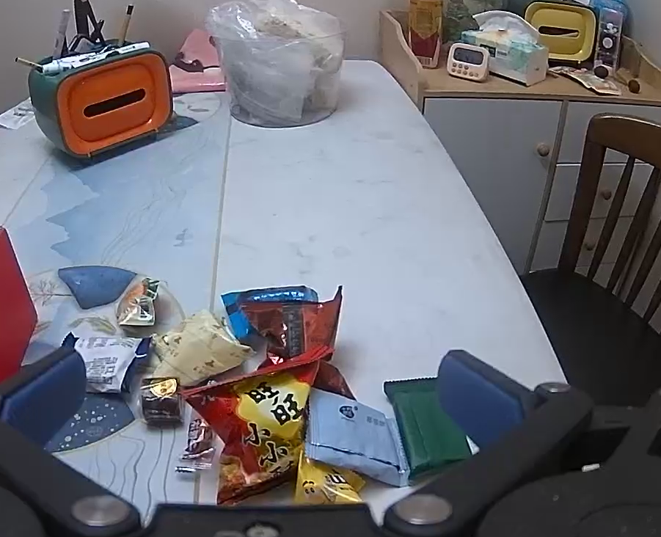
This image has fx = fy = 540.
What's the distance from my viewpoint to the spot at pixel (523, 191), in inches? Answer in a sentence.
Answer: From the lens, the spot at pixel (523, 191) is about 40.8 in away.
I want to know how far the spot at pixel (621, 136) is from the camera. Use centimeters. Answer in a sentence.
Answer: The spot at pixel (621, 136) appears at a camera distance of 86.9 cm.
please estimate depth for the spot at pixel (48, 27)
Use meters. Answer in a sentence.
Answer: Along the camera's viewing axis, the spot at pixel (48, 27) is 1.040 m out.
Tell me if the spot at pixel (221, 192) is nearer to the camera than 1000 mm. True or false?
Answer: true
